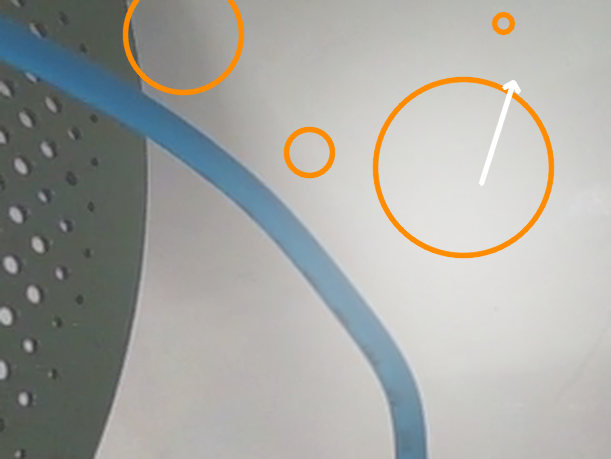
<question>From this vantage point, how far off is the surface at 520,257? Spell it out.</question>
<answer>Five inches.</answer>
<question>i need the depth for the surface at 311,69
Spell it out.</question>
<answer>Five inches.</answer>
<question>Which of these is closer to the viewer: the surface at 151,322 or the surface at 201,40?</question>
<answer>The surface at 201,40.</answer>
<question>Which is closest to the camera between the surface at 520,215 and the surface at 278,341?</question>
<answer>The surface at 520,215.</answer>
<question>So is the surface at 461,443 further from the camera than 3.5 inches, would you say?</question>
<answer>Yes.</answer>
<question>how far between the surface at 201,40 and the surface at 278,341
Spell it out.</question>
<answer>Three inches.</answer>
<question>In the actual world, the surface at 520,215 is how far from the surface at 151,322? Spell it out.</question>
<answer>Four inches.</answer>
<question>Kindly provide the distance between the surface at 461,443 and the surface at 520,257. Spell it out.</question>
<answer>Two inches.</answer>
